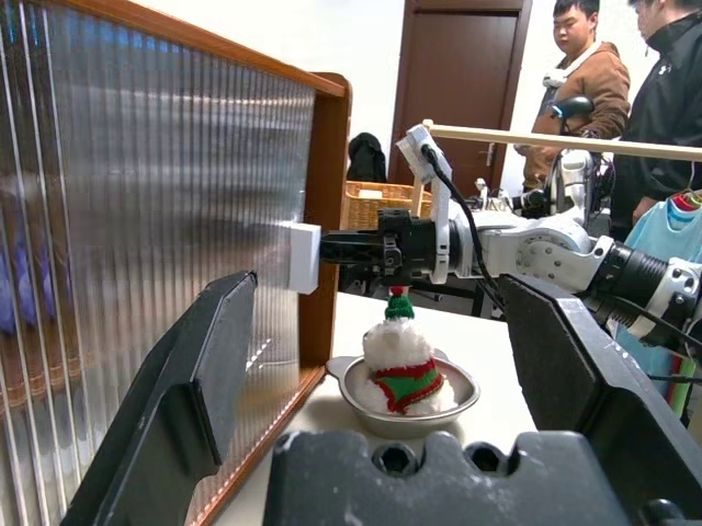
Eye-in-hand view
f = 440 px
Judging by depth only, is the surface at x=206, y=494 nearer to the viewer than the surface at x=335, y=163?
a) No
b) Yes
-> b
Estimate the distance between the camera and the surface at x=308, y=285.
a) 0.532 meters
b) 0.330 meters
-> b
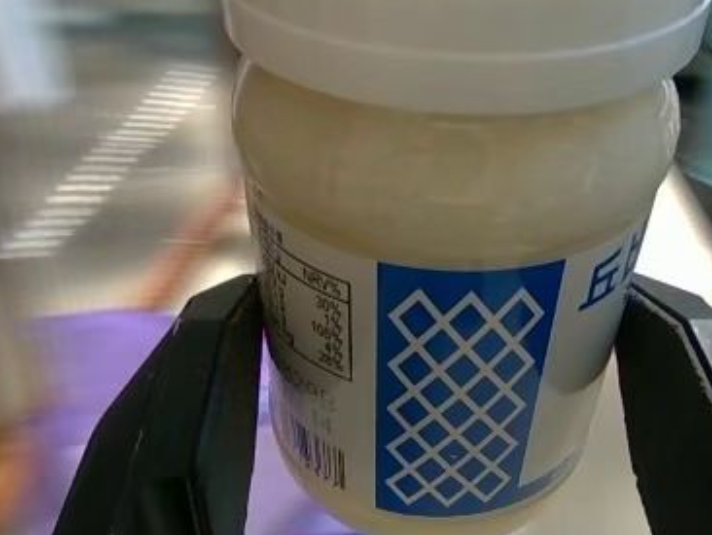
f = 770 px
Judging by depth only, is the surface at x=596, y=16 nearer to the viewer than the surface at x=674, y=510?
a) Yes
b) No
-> a
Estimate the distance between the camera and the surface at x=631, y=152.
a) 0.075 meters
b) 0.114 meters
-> a
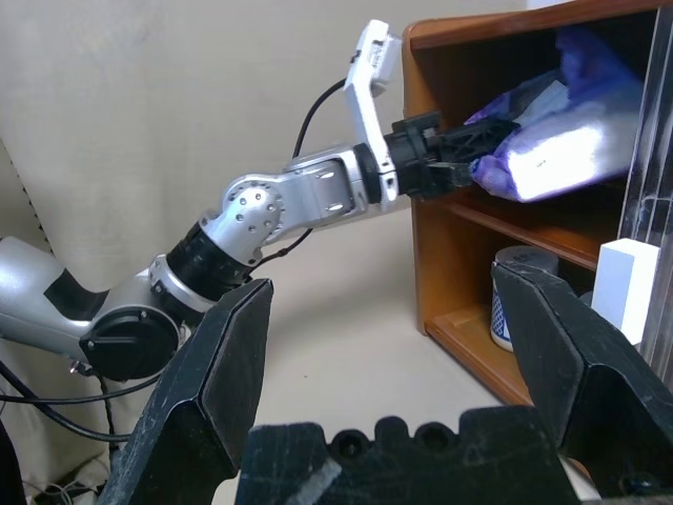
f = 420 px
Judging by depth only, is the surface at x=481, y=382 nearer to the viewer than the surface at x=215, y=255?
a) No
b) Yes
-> a
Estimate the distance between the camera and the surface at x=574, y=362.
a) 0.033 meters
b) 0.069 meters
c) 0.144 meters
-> b
